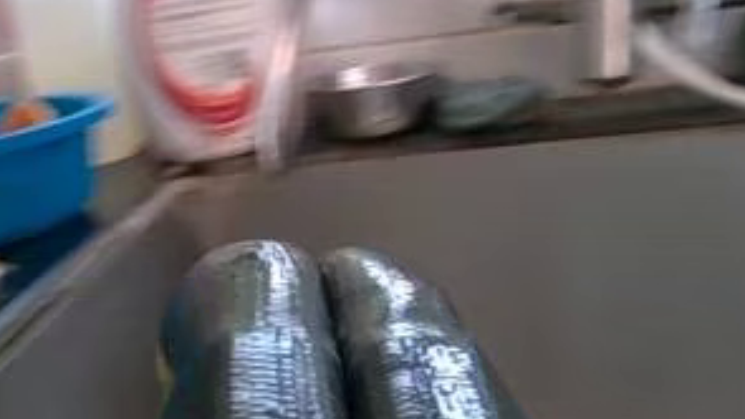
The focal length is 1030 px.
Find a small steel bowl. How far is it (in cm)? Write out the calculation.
Pixel: (362, 99)
Endpoints: (313, 107), (433, 96)
Span in pixels = √((433 − 313)² + (107 − 96)²) = 121 px
Physical span ≈ 6.8 cm
Distance = focal length × physical span / span in pixels = 1030 × 6.8 / 121 = 57.9 cm
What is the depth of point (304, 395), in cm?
7.1
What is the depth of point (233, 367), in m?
0.07
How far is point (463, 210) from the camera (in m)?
0.57
